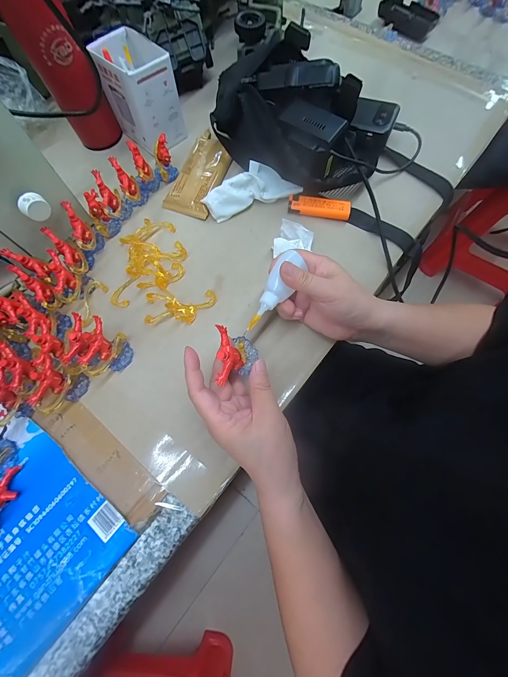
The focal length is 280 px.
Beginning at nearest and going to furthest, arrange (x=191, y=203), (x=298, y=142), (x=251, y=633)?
(x=298, y=142), (x=191, y=203), (x=251, y=633)

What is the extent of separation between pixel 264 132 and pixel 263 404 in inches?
12.84

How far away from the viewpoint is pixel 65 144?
42.8 centimetres

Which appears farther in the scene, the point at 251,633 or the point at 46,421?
the point at 251,633

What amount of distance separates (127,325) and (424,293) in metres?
1.272

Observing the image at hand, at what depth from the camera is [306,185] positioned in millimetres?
358

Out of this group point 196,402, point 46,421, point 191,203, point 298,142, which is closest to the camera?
point 196,402

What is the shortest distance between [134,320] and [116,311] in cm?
2.6

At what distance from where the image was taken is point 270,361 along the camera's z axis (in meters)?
0.310

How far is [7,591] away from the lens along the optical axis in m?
0.240

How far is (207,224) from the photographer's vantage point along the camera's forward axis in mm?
371

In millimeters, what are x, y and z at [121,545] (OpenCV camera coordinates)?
(-120, 187, 251)

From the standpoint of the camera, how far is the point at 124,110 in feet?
1.263

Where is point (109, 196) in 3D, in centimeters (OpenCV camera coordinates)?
(-18.4, -18.0, 35.4)

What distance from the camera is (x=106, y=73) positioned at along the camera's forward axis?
1.149 feet

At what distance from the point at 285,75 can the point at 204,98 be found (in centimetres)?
17.4

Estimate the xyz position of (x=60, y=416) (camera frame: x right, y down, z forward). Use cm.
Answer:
(-20.2, 8.2, 29.1)

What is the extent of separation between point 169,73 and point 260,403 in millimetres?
427

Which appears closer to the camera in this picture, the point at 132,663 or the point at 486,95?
the point at 486,95

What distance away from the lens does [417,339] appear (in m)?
0.308

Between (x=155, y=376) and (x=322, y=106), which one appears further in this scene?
(x=322, y=106)

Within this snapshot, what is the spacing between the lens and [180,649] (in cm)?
75.6

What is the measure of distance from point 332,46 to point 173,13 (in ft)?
0.981
